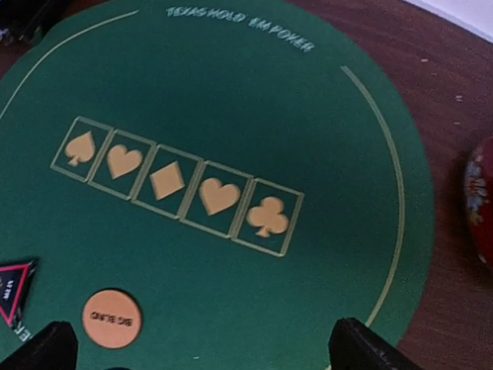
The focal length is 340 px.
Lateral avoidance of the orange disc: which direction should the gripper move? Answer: right
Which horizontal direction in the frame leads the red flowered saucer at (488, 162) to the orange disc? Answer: left
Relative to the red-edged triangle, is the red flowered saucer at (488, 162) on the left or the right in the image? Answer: right
